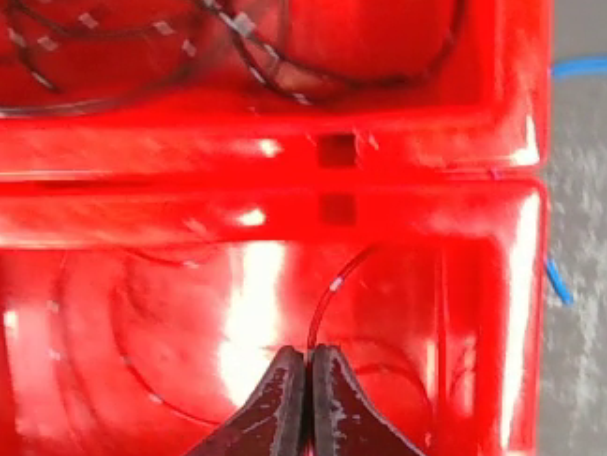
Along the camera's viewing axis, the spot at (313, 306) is eight inches out.
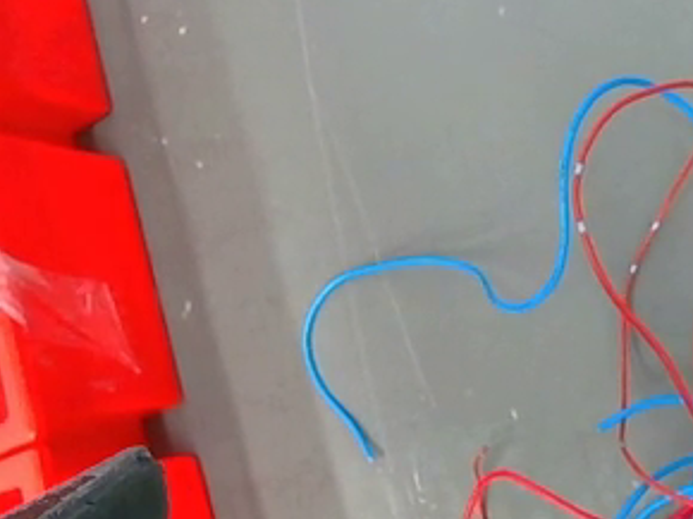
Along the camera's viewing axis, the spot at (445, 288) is twelve inches out.
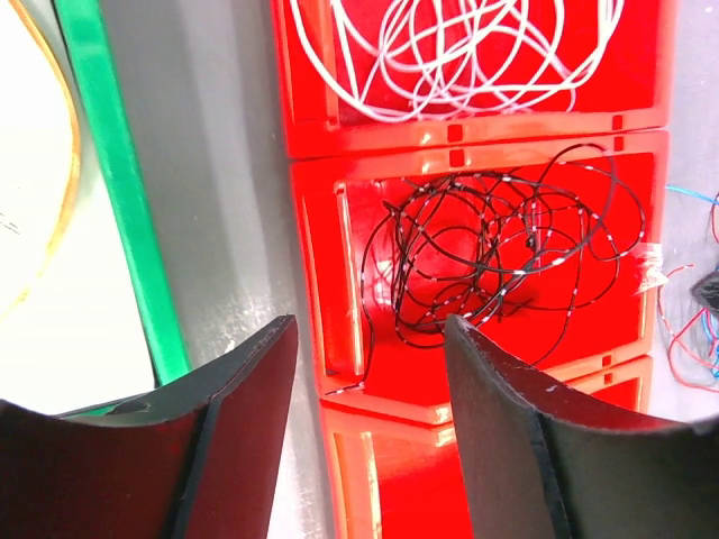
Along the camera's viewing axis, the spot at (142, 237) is six inches out.
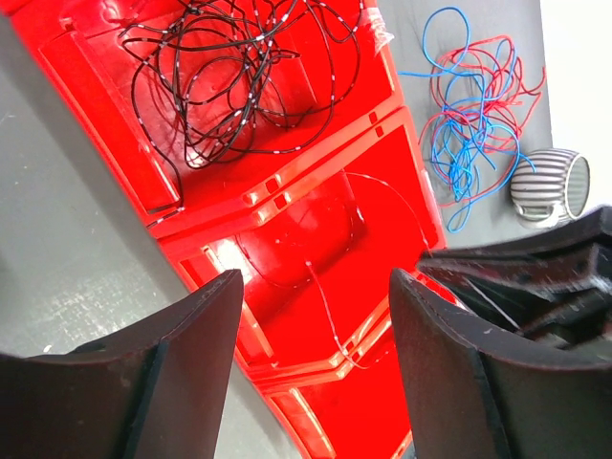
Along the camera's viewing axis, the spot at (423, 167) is eleven inches out.
